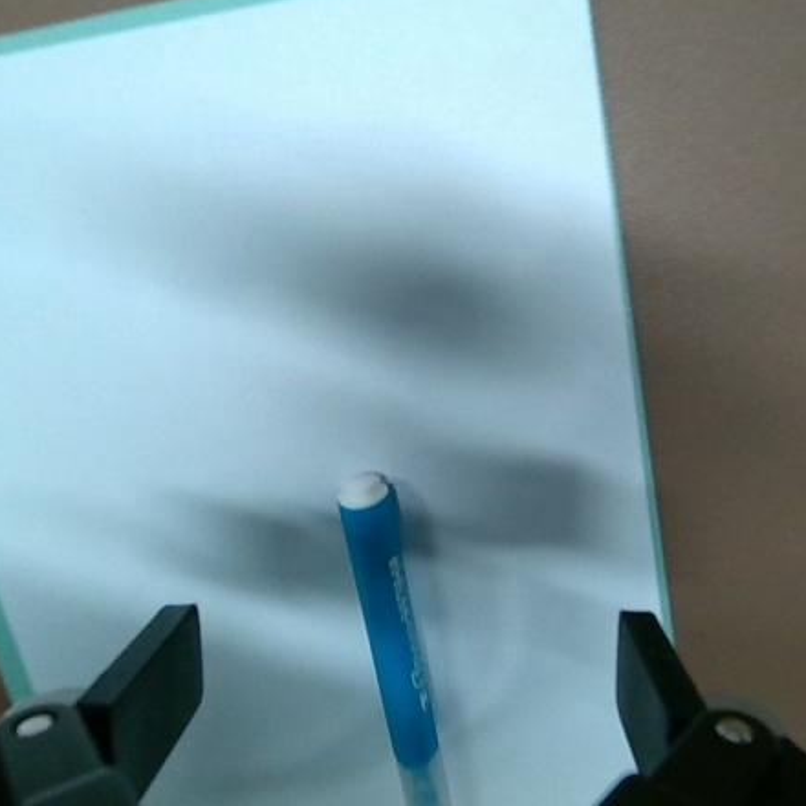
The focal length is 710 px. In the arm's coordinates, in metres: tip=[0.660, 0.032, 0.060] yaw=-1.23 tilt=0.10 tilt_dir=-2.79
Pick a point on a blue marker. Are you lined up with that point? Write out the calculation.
Blue marker: pixel (370, 513)
Spot straight below the gripper: (425, 521)
Error right in the image ≈ -0.015 m
Error up in the image ≈ 0.008 m
Image right, in the arm's axes = (cos(yaw), sin(yaw)) = (cos(-1.23), sin(-1.23)) = (0.334, -0.942)
Image up, in the arm's axes = (-sin(yaw), cos(yaw)) = (0.942, 0.334)
Move = error right × image right + error up × image up = -0.015 × (0.334, -0.942) + 0.008 × (0.942, 0.334) = (0.003, 0.017) m
Target = tip + move = (0.660, 0.032) + (0.003, 0.017) = (0.663, 0.049) m
Length of the move = √(0.003² + 0.017²) = 0.017 m
Lined up (within 0.02 m)? 0.017 < 0.02, so yes
